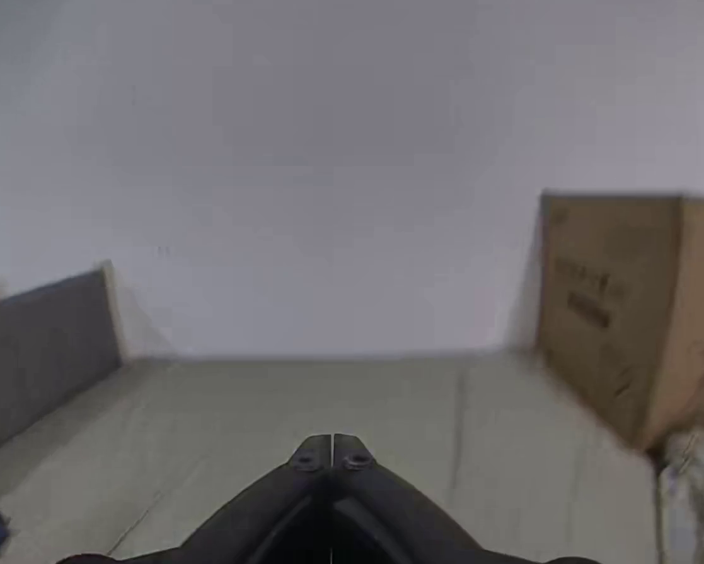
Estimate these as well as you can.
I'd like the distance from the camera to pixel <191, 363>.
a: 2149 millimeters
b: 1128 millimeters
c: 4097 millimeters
b
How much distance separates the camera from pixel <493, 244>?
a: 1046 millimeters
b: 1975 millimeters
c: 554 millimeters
a
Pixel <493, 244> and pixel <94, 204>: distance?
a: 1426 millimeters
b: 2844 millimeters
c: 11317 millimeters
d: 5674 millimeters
a
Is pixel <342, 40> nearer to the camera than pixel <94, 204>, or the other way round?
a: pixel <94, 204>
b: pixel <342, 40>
b
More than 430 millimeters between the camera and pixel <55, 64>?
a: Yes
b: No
a
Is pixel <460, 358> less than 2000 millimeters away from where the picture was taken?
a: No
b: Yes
b
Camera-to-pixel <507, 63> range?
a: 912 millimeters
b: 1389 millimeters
a
